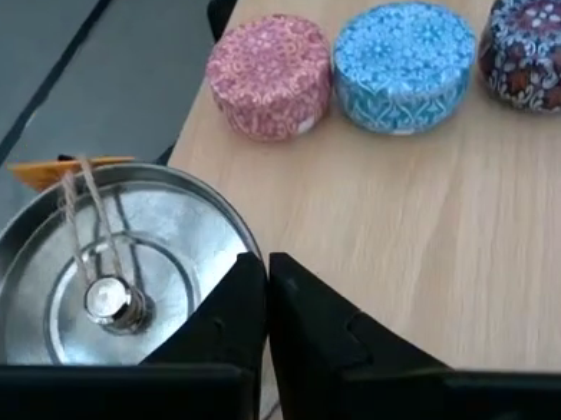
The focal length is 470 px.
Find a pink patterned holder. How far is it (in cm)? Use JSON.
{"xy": [269, 63], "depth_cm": 22.6}
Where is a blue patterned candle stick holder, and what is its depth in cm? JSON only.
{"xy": [406, 43], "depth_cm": 21.3}
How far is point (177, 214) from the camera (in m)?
0.137
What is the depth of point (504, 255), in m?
0.196
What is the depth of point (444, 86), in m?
0.199
